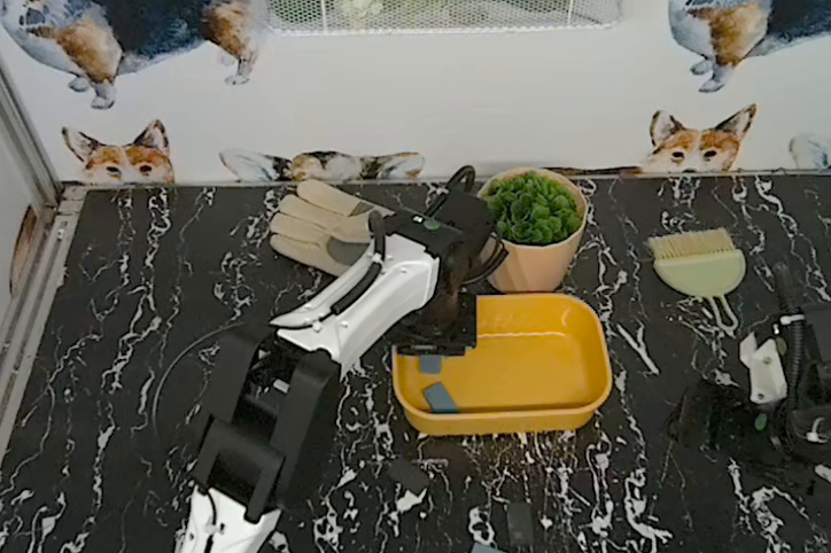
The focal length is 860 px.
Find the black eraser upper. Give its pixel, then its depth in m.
(403, 469), 0.960 m
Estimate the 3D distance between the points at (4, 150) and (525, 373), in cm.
76.2
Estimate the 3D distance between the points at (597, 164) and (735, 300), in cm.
29.5
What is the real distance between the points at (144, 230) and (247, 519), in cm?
65.8
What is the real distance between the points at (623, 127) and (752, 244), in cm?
23.9
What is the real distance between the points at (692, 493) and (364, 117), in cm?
65.0
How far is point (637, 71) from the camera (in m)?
1.143
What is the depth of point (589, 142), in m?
1.239
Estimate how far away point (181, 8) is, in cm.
105.6
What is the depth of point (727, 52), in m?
1.126
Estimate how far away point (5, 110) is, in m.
1.124
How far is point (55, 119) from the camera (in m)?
1.174
